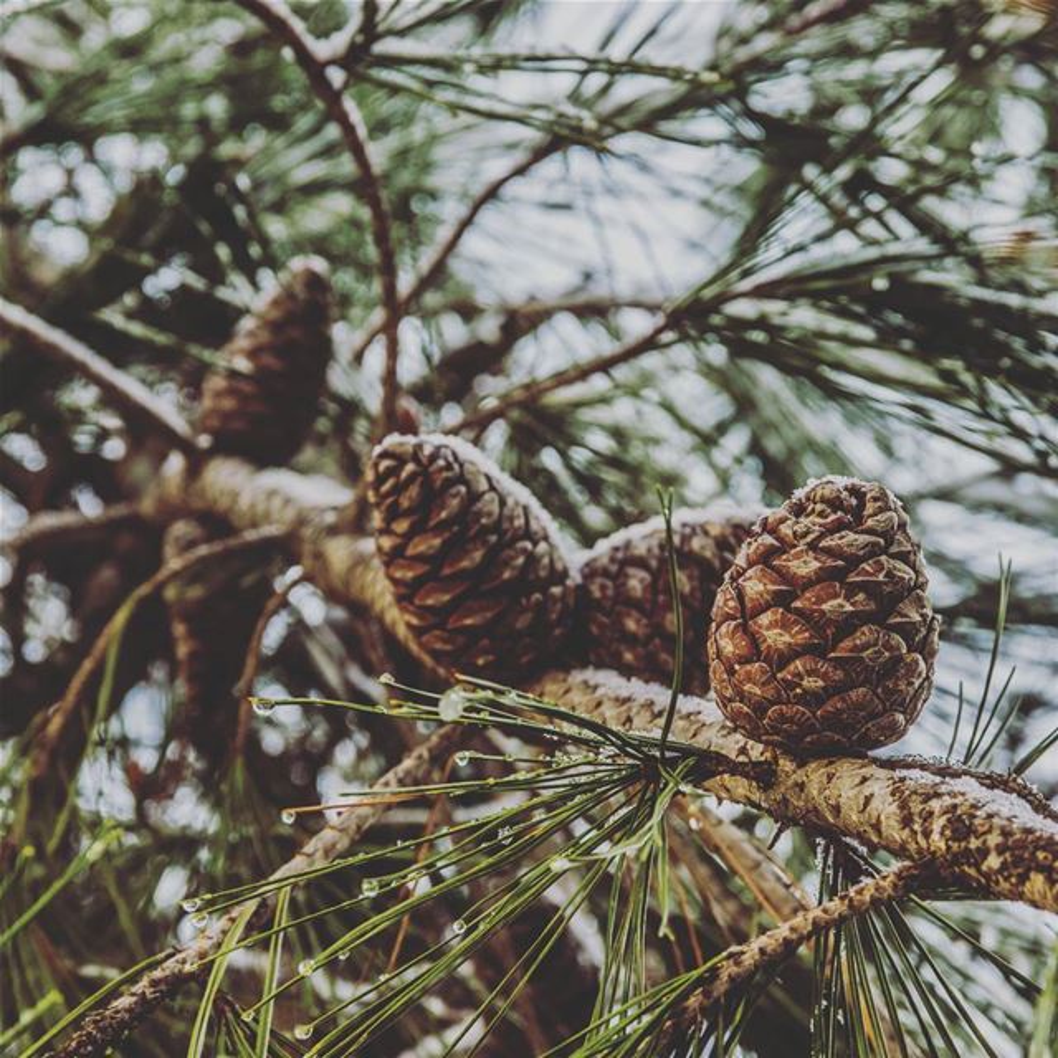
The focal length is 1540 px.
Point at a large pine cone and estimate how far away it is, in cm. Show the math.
Position in the image: (825, 624)
Opposite edges: (802, 749), (852, 481)
Apparent span = sqrt((852 - 802)**2 + (749 - 481)**2) = 273 px
Actual span ~ 8.4 cm
Depth = focal length * actual span / apparent span = 1540 * 8.4 / 273 = 47.4 cm
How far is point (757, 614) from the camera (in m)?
0.482
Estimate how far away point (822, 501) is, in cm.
49.1
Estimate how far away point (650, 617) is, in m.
0.608
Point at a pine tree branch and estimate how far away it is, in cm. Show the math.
Position in the image: (787, 943)
Opposite edges: (662, 1029), (919, 863)
Apparent span = sqrt((919 - 662)**2 + (1029 - 863)**2) = 306 px
Actual span ~ 8.5 cm
Depth = focal length * actual span / apparent span = 1540 * 8.5 / 306 = 42.8 cm
